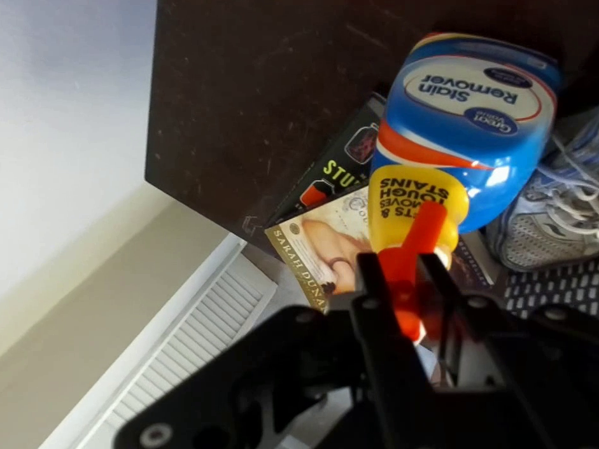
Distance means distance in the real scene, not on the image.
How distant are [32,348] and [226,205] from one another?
2.944 ft

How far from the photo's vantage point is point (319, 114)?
1.561 feet

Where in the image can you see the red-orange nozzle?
(408, 325)

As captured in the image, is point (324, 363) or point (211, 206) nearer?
point (324, 363)

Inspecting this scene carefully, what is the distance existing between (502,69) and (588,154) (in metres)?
0.077

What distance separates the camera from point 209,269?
5.668 feet

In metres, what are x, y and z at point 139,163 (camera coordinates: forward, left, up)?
(1.282, 0.433, 0.165)

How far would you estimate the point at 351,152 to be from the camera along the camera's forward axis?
451 millimetres

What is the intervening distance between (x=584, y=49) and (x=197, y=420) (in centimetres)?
37.1

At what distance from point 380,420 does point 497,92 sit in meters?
0.243

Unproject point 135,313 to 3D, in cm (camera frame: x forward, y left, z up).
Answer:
(140.2, 48.6, -26.4)

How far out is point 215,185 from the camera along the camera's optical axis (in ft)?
2.025

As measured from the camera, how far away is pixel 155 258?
1.532 m

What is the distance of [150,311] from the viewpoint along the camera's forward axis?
1.428 metres

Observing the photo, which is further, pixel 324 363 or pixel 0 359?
pixel 0 359

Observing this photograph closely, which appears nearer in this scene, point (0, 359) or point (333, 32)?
point (333, 32)

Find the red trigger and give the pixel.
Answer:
[424,231]

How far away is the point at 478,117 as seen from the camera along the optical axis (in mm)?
254

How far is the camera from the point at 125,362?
137.3 cm
